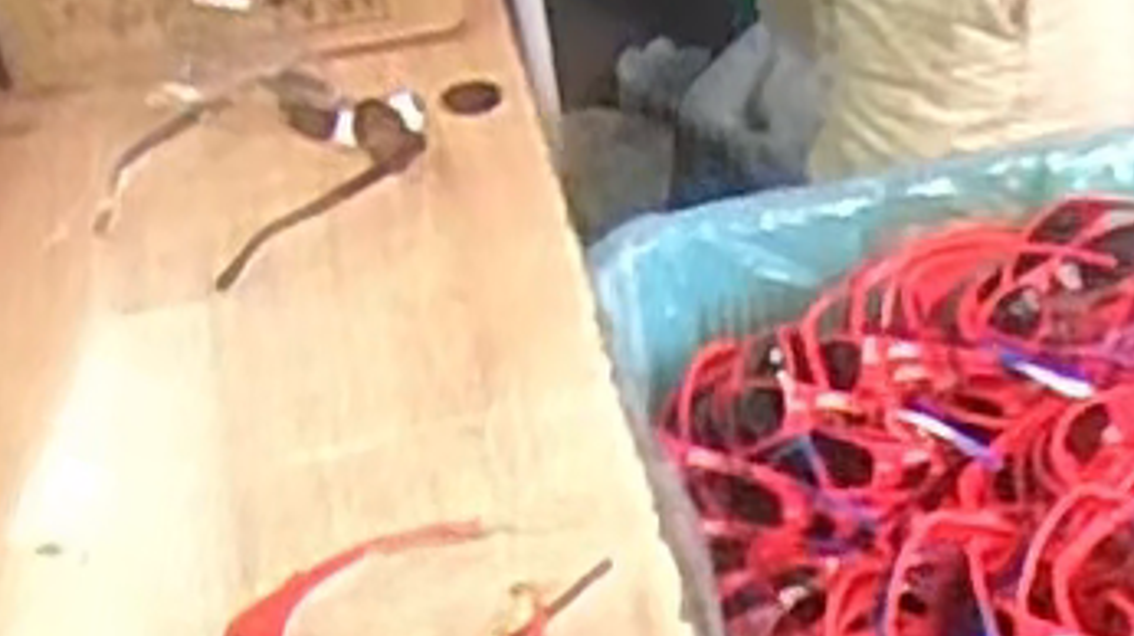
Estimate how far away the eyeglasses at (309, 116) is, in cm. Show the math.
Opposite edges: (94, 230), (424, 104)
Real size ~ 19.5 cm
Size in the image = sqrt((424 - 94)**2 + (230 - 104)**2) = 353 px
Focal length ~ 1950 px
Distance = focal length * real size / size in the image = 1950 * 19.5 / 353 = 107.7 cm
